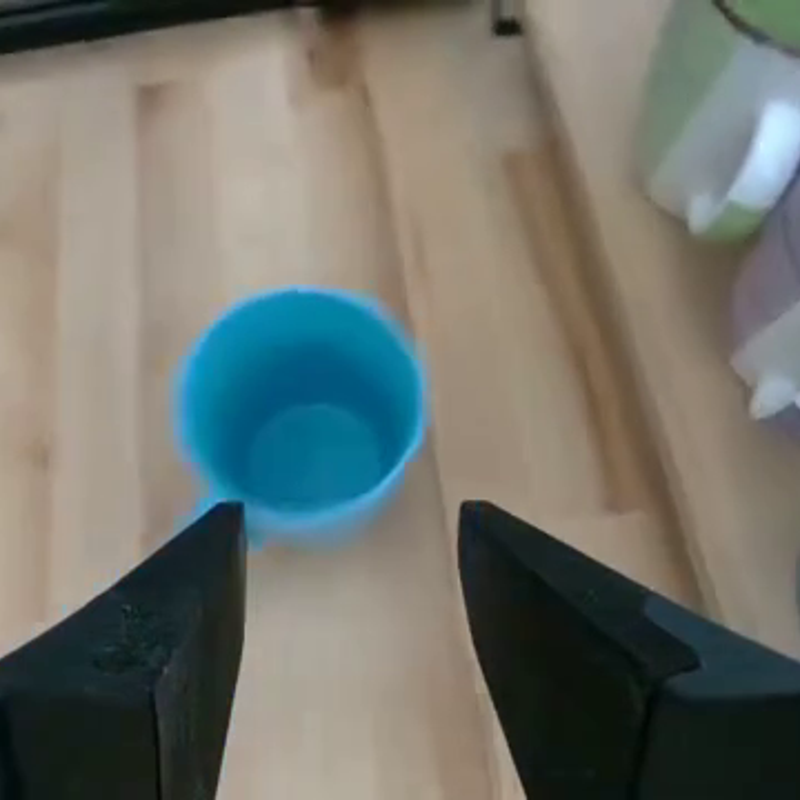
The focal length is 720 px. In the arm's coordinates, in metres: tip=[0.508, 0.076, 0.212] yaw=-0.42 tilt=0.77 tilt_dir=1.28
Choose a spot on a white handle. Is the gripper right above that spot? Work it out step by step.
White handle: at (725, 214)
Spot straight below the gripper: (381, 648)
Offset right in the picture ≈ 0.126 m
Offset up in the picture ≈ 0.133 m
Picture right, in the arm's axes = (cos(yaw), sin(yaw)) = (cos(-0.42), sin(-0.42)) = (0.913, -0.408)
Picture up, in the arm's axes = (-sin(yaw), cos(yaw)) = (0.408, 0.913)
Move = offset right × picture right + offset up × picture up = 0.126 × (0.913, -0.408) + 0.133 × (0.408, 0.913) = (0.169, 0.070) m
Target = tip + move = (0.508, 0.076) + (0.169, 0.070) = (0.677, 0.146) m
Distance to move = √(0.169² + 0.070²) = 0.183 m
Lined up (within 0.02 m)? 0.183 ≥ 0.02, so no
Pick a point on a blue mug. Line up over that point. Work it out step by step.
Blue mug: at (301, 403)
Spot straight below the gripper: (381, 648)
Offset right in the picture ≈ -0.033 m
Offset up in the picture ≈ 0.110 m
Picture right, in the arm's axes = (cos(yaw), sin(yaw)) = (cos(-0.42), sin(-0.42)) = (0.913, -0.408)
Picture up, in the arm's axes = (-sin(yaw), cos(yaw)) = (0.408, 0.913)
Move = offset right × picture right + offset up × picture up = -0.033 × (0.913, -0.408) + 0.110 × (0.408, 0.913) = (0.015, 0.114) m
Target = tip + move = (0.508, 0.076) + (0.015, 0.114) = (0.523, 0.190) m
Distance to move = √(0.015² + 0.114²) = 0.115 m
Lined up before the move (within 0.02 m)? 0.115 ≥ 0.02, so no
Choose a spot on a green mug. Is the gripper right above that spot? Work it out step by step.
Green mug: at (770, 65)
Spot straight below the gripper: (381, 648)
Offset right in the picture ≈ 0.134 m
Offset up in the picture ≈ 0.165 m
Picture right, in the arm's axes = (cos(yaw), sin(yaw)) = (cos(-0.42), sin(-0.42)) = (0.913, -0.408)
Picture up, in the arm's axes = (-sin(yaw), cos(yaw)) = (0.408, 0.913)
Move = offset right × picture right + offset up × picture up = 0.134 × (0.913, -0.408) + 0.165 × (0.408, 0.913) = (0.190, 0.096) m
Target = tip + move = (0.508, 0.076) + (0.190, 0.096) = (0.698, 0.172) m
Distance to move = √(0.190² + 0.096²) = 0.213 m
Lined up (within 0.02 m)? 0.213 ≥ 0.02, so no
